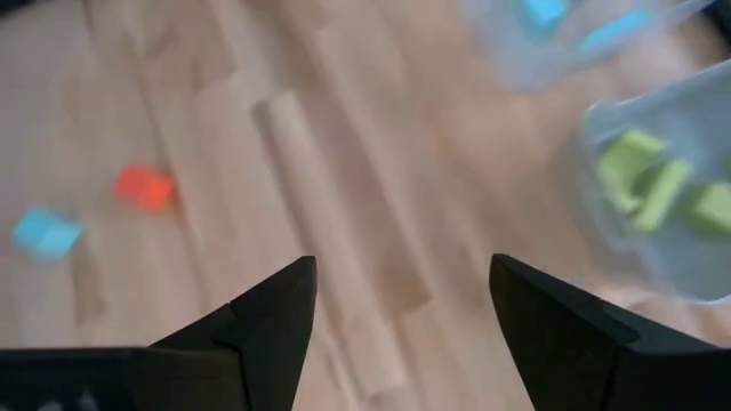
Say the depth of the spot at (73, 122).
36.7 centimetres or so.
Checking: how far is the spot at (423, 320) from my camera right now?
30.3 centimetres from the camera.
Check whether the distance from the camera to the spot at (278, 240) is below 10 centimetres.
No.
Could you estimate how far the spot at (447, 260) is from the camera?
Roughly 31.0 centimetres.
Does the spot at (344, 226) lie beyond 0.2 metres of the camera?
Yes.
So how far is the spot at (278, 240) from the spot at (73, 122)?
It's about 24.9 centimetres.
